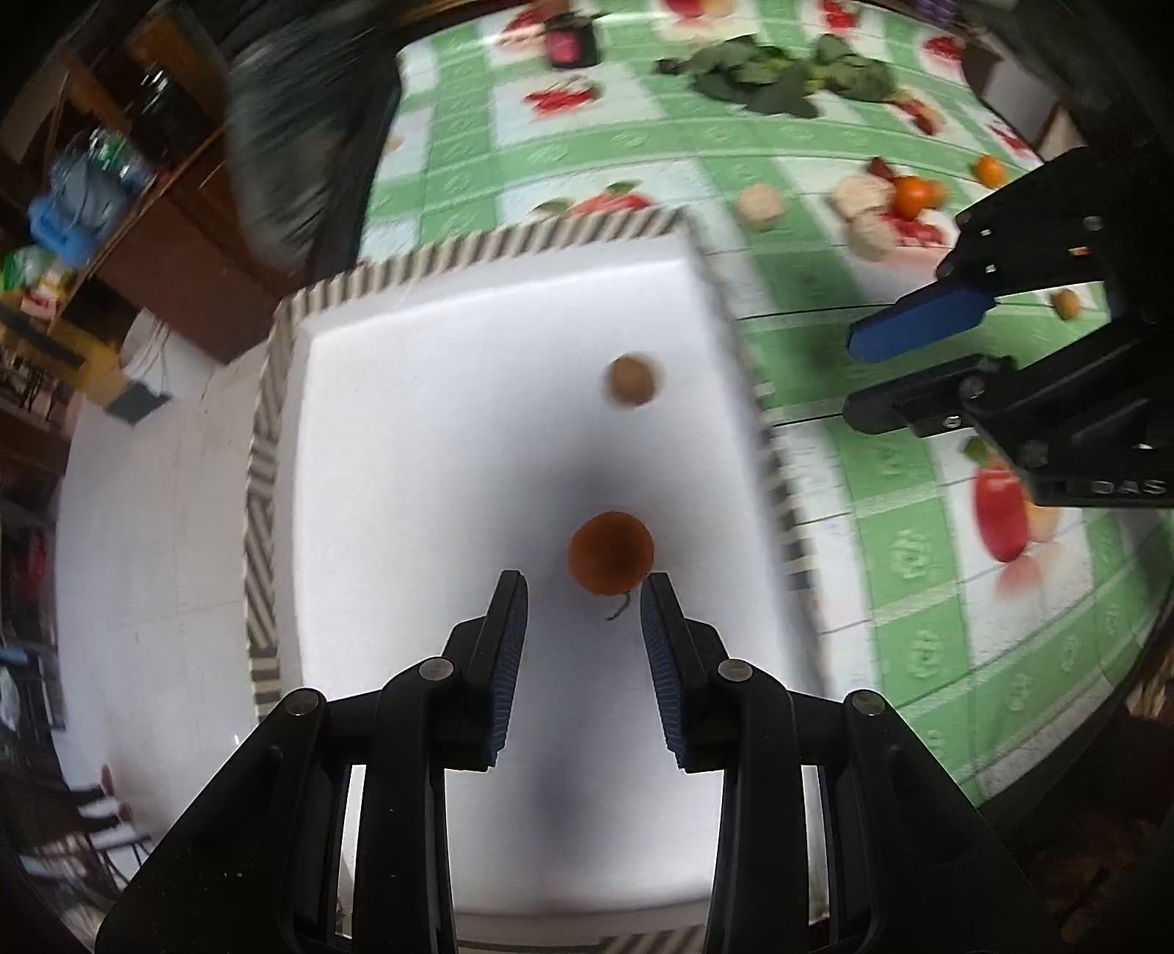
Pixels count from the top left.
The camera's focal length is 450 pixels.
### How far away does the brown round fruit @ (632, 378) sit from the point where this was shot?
about 18.4 cm

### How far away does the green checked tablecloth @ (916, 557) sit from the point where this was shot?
about 16.7 cm

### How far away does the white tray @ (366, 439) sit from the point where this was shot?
about 20.7 cm

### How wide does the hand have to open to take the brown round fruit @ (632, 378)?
about 2.2 cm

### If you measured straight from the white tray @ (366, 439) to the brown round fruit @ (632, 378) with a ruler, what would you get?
about 13.2 cm

